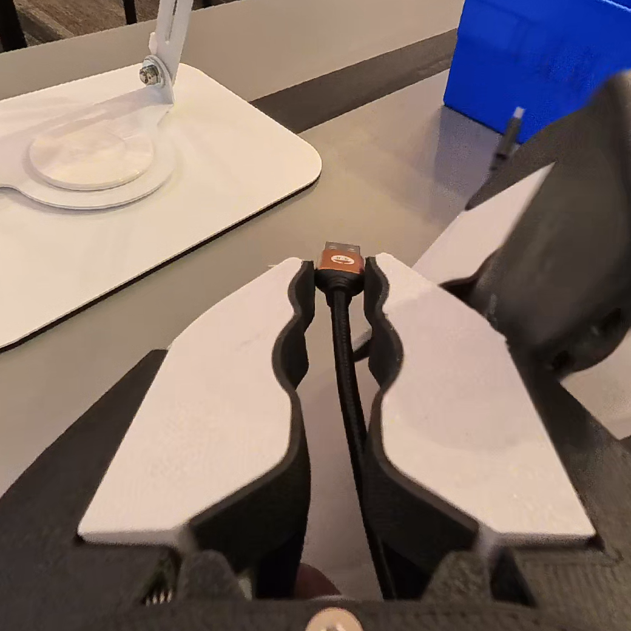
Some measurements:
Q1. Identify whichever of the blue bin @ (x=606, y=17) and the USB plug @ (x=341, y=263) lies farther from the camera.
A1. the blue bin

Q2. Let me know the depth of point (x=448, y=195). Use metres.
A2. 0.305 m

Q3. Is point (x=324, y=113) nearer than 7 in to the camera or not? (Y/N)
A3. N

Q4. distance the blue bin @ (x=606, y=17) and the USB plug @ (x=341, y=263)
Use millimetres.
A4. 251 mm

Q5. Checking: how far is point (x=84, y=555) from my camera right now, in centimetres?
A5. 6.3 cm

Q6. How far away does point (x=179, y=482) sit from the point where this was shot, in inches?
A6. 2.8 in

